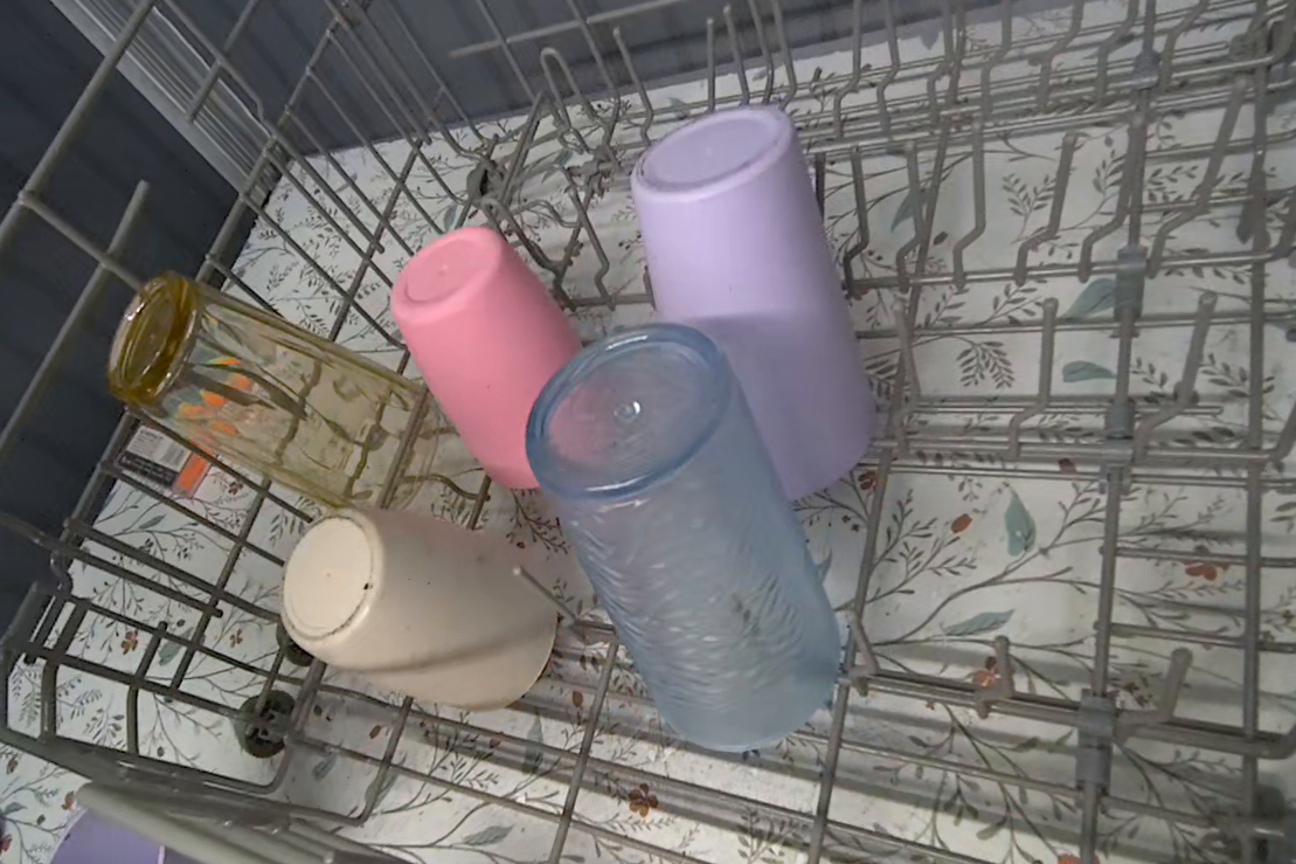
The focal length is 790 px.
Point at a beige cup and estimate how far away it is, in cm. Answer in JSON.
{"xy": [406, 608], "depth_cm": 29.7}
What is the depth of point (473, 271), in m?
0.34
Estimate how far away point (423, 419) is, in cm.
43.6
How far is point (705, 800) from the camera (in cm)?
35.5
